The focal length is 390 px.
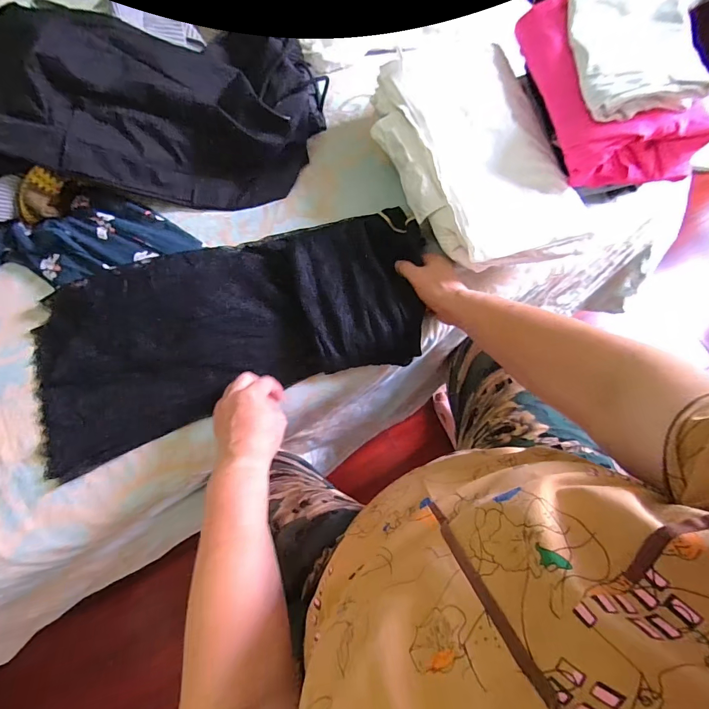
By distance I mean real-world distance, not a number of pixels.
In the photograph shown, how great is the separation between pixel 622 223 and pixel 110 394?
0.840m

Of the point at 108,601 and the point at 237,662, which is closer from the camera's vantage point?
the point at 237,662

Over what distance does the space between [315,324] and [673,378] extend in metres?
0.378

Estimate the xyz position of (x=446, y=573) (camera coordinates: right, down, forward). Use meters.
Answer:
(0.057, 0.134, 0.236)

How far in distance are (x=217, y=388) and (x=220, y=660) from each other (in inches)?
12.05

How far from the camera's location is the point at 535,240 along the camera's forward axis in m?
0.500

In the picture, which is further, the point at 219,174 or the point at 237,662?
the point at 219,174

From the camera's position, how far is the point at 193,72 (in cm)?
57.4

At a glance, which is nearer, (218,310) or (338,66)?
(218,310)

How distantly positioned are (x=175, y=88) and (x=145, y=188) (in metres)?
0.150

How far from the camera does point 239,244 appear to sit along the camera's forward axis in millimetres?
588

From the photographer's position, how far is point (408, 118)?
53.4 centimetres

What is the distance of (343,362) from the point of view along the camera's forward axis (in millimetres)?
516

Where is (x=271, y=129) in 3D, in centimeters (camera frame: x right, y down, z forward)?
(-12.5, -34.2, 58.6)

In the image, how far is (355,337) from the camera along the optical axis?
0.518 m

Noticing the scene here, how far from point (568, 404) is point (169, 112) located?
2.162ft

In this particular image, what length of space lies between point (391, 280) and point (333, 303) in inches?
3.46

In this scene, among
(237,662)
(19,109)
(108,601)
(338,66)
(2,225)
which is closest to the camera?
(237,662)

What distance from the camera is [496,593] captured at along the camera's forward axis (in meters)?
0.216

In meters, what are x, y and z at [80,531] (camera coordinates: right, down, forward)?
(-0.354, 0.229, 0.499)

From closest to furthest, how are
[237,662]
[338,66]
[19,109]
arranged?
[237,662] → [19,109] → [338,66]

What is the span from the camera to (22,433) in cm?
52.5

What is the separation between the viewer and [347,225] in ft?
1.914
